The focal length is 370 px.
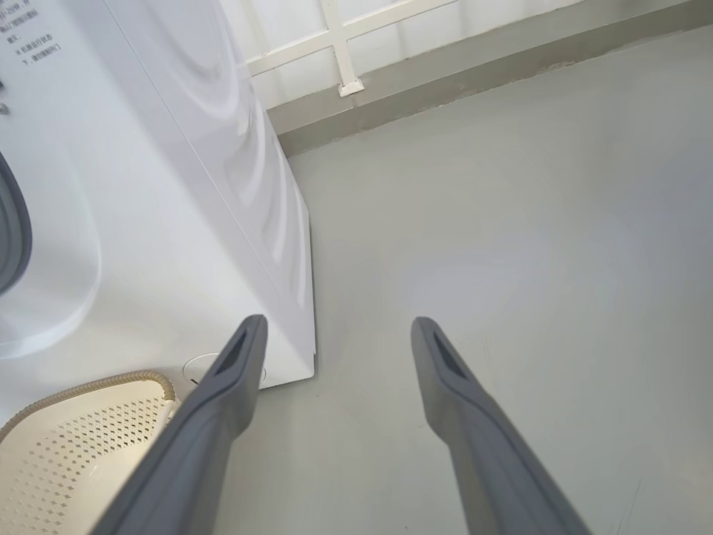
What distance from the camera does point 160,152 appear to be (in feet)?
0.82

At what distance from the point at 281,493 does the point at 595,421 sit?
32.6 centimetres

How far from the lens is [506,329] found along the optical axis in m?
0.46

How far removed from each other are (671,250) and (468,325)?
10.35 inches

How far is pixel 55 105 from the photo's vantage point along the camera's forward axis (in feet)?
0.72

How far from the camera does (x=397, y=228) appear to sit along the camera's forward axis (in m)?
0.65

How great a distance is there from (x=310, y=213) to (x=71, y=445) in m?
0.55

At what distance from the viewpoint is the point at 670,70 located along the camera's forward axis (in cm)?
74.8

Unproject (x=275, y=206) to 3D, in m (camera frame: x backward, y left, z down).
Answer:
(-0.496, 0.112, -0.083)

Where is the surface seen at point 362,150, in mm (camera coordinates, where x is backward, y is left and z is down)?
(-876, -14, -280)

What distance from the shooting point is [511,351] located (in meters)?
0.44

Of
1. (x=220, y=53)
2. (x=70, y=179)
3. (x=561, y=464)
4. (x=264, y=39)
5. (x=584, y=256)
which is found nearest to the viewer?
(x=70, y=179)

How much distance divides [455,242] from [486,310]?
13.8 centimetres

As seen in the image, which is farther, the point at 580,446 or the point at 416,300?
the point at 416,300

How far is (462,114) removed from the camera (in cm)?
85.7

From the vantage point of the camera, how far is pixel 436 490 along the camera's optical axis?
1.164 ft

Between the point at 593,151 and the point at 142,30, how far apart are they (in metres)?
0.68

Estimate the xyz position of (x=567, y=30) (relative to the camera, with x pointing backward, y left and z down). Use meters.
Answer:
(-0.854, -0.484, -0.545)

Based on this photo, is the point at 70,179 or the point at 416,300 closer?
the point at 70,179

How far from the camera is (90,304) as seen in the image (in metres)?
0.34

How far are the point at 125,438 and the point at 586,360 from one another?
1.929ft

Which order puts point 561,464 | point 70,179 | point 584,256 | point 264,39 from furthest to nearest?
1. point 264,39
2. point 584,256
3. point 561,464
4. point 70,179

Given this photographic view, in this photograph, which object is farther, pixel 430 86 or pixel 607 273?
pixel 430 86
